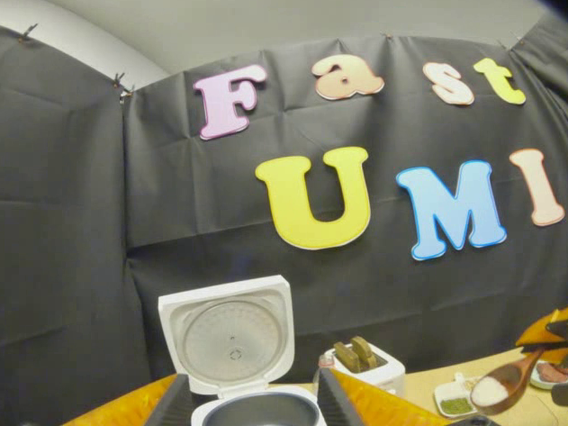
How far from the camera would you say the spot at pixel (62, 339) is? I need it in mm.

573 mm.

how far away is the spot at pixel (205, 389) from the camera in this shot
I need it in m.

0.510 m.

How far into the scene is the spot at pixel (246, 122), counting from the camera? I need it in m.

1.014 m.

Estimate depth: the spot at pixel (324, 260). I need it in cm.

87.4 cm.

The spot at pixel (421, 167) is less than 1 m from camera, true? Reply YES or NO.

YES.

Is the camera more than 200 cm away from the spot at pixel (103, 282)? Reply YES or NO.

NO.

